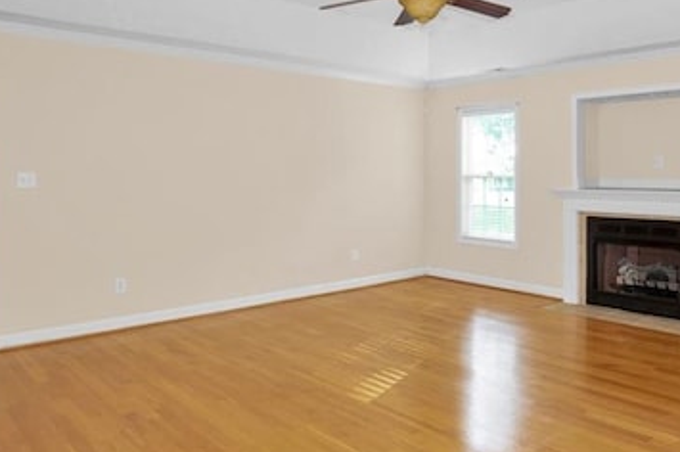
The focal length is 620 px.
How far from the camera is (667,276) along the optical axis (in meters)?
5.79

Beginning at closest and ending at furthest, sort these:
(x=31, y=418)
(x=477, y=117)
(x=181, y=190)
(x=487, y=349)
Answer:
(x=31, y=418) → (x=487, y=349) → (x=181, y=190) → (x=477, y=117)

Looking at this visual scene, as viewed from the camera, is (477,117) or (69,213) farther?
(477,117)

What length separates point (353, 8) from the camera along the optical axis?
5871mm

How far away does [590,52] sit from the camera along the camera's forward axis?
5.67 meters

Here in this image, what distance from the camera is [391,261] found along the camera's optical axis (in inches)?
301

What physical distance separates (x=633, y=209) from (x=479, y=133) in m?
2.19

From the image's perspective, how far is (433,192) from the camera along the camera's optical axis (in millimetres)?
7862

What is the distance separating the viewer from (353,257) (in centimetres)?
725

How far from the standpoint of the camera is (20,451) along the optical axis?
3275 millimetres

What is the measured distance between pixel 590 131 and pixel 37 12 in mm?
5204

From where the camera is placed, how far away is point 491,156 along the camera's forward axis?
23.7 feet

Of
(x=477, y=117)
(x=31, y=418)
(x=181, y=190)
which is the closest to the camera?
(x=31, y=418)

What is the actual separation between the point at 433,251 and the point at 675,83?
11.7 ft

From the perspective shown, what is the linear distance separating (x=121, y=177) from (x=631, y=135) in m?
4.92

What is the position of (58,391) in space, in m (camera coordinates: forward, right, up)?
(4.11, -1.73, -1.01)

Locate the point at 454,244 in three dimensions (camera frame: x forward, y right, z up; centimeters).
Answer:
(762, 144, -21)

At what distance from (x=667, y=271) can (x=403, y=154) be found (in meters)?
3.31

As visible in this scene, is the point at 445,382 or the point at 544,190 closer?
the point at 445,382

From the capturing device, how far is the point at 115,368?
4.55 metres

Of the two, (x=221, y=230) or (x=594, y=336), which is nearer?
(x=594, y=336)

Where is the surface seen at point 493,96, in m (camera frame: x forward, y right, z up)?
(6.96, 1.78, 1.50)

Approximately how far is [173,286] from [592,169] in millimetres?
4386
